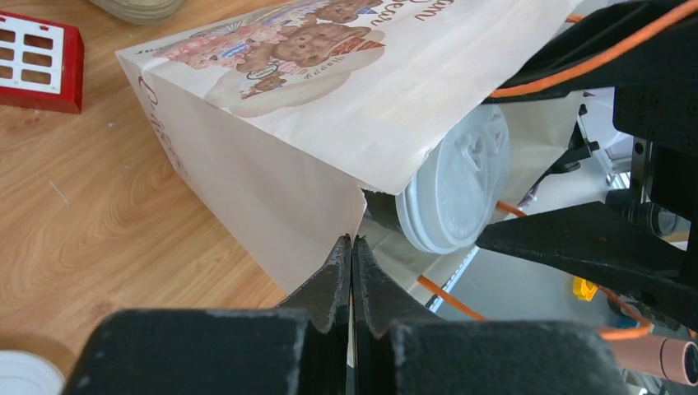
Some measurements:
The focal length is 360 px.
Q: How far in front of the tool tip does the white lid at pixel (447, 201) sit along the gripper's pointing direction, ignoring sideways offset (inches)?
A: about 1.1 in
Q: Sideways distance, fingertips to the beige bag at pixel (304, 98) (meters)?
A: left by 0.022 m
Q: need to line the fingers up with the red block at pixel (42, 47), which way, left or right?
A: left
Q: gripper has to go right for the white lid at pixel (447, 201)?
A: yes
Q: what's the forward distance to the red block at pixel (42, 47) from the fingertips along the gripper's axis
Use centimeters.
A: about 18.4 cm
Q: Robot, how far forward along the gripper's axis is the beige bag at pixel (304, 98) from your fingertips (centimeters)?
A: about 5.9 cm
